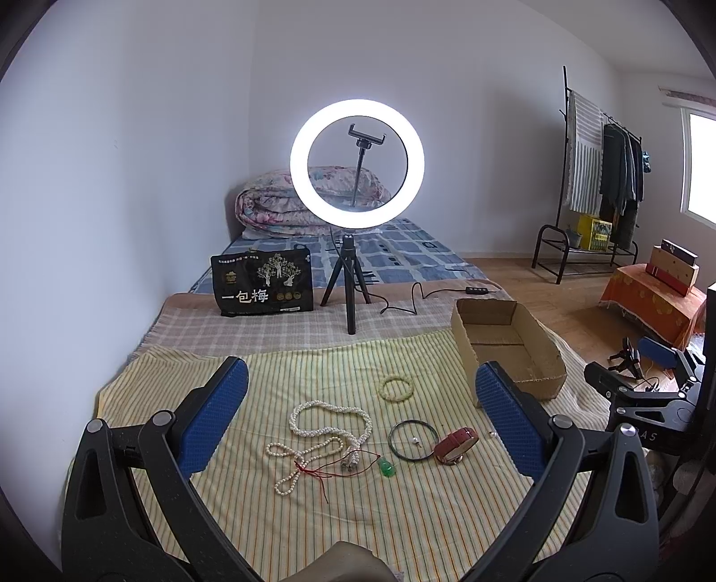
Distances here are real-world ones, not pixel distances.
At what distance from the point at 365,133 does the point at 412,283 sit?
453mm

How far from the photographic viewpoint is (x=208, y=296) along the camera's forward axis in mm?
668

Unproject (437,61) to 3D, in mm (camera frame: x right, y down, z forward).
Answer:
(535, -1502, 1373)

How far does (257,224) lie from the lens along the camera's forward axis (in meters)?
1.199

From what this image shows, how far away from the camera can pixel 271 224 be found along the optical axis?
1.218 metres

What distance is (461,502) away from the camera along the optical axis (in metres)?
0.234

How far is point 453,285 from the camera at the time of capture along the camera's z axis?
790 mm

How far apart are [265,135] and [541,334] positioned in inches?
68.14

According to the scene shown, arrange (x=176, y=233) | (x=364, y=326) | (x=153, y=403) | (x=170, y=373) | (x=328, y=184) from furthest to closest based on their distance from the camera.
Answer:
1. (x=328, y=184)
2. (x=176, y=233)
3. (x=364, y=326)
4. (x=170, y=373)
5. (x=153, y=403)

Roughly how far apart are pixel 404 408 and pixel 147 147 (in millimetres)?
787

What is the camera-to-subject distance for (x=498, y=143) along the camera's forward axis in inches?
65.92

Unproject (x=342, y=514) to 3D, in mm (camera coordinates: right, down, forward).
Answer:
(-19, 261, 229)

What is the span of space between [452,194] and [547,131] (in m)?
1.125

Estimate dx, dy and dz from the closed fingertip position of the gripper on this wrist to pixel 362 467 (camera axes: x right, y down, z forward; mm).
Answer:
(4, 196, 159)

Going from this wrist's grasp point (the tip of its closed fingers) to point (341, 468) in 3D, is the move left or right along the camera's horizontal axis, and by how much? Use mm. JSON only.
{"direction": "left", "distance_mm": 22}

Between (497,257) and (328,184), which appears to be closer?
(328,184)

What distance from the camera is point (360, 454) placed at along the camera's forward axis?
0.308 metres

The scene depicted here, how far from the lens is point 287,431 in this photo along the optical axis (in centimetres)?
33.7

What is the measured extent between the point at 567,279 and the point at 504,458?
2.040 meters

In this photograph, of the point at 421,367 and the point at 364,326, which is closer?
the point at 421,367

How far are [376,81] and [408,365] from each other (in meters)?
1.713

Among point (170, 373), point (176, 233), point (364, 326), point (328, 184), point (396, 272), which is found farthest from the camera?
point (328, 184)

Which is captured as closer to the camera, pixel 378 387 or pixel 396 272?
pixel 378 387

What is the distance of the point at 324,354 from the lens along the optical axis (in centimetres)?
49.8

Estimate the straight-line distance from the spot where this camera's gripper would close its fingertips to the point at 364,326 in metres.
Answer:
0.468

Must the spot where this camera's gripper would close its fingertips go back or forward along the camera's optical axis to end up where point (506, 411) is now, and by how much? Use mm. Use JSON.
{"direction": "back", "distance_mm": 54}

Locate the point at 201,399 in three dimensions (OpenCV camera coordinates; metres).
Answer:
(-0.052, 0.038, 0.074)
